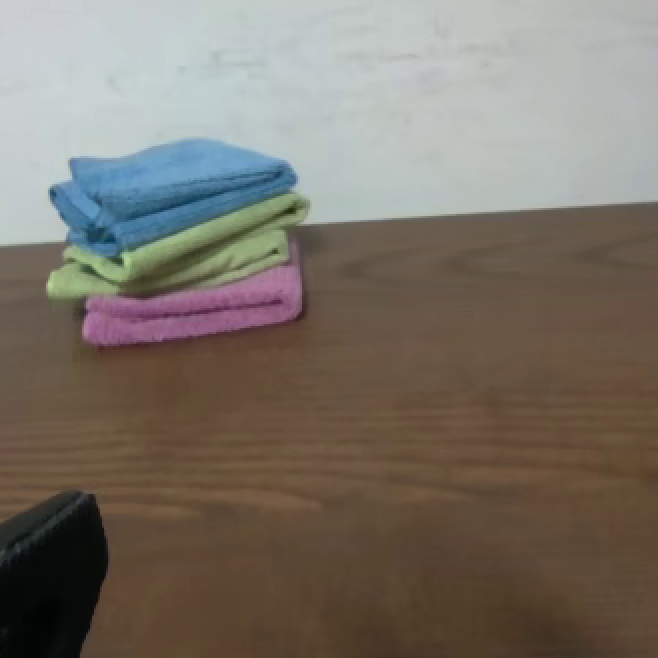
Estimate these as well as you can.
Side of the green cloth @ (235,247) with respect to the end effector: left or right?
left

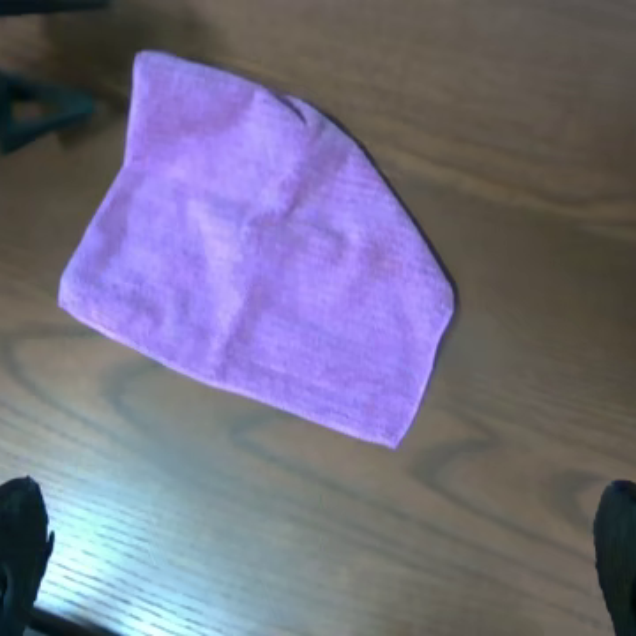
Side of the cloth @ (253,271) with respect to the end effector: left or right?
left

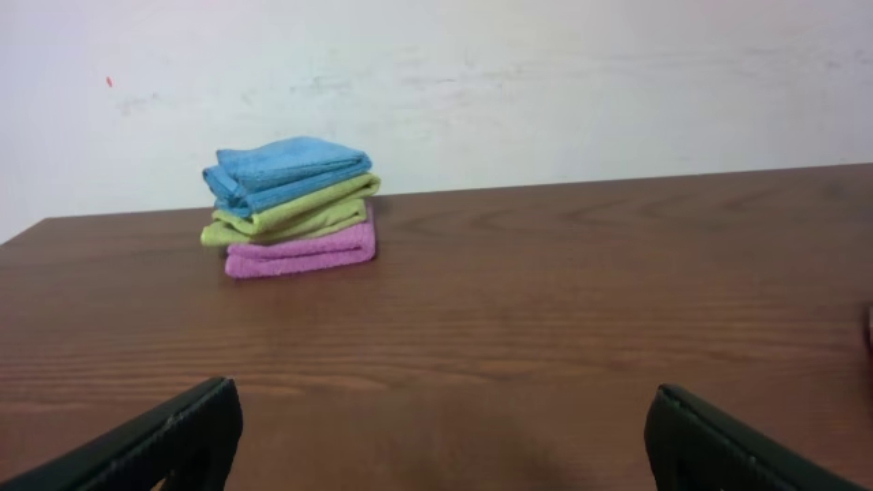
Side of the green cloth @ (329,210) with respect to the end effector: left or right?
left

